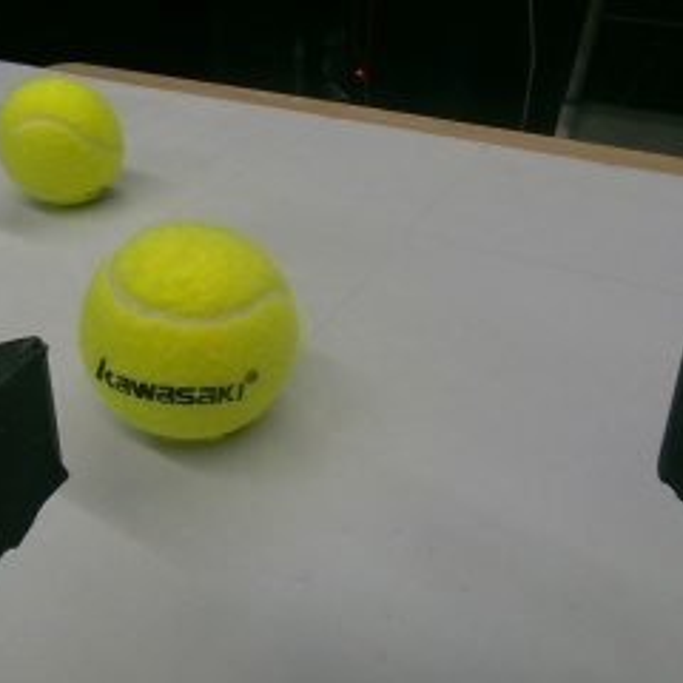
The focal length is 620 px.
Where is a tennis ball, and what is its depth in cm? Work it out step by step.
Position in the image: (189, 305)
Endpoints: (81, 331), (297, 331)
Span in the image = 297 - 81 = 216 px
Physical span: about 6.2 cm
Distance from the camera = focal length * physical span / span in the image = 620 * 6.2 / 216 = 17.8 cm
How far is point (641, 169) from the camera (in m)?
0.386
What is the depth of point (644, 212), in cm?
33.7
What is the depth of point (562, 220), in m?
0.328
